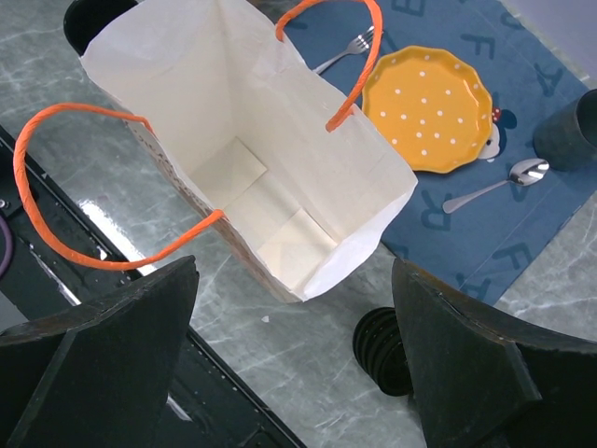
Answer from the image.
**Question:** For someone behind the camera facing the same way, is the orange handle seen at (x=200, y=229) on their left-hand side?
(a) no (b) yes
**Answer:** b

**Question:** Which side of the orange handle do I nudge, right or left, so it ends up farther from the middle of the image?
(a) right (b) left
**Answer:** a

